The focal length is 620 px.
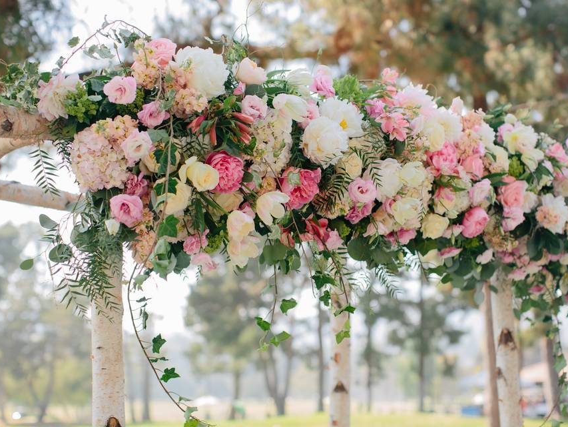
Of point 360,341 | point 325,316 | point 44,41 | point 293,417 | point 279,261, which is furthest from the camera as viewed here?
point 360,341

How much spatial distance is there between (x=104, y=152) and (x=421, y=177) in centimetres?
106

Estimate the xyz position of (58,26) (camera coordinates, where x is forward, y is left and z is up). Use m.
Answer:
(6.11, 2.21, 1.83)

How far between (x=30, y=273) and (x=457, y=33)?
3210cm

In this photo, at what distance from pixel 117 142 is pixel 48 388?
116 feet

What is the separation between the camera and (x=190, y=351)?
28.9 metres

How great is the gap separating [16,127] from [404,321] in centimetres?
2563

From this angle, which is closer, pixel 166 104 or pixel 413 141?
pixel 166 104

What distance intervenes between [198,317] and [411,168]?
2536cm

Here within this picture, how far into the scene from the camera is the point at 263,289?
7.09ft

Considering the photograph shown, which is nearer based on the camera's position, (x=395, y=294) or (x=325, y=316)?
(x=395, y=294)

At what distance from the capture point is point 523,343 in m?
18.6

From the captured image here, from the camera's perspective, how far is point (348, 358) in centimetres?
372

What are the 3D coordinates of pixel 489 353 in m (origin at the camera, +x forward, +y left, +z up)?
(6.40, -2.14, -1.45)

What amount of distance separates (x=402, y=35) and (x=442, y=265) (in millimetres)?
6151

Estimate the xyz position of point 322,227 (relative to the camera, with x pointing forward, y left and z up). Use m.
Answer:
(2.15, -0.13, -0.05)

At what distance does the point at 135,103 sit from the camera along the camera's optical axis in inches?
72.7

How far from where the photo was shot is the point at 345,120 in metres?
2.02

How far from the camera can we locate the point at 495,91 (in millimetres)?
8936

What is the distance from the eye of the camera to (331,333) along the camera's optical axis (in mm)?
4206

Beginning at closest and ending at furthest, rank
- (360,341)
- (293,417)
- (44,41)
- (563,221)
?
1. (563,221)
2. (44,41)
3. (293,417)
4. (360,341)

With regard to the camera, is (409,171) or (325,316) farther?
(325,316)

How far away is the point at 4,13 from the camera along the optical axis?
5.78 meters
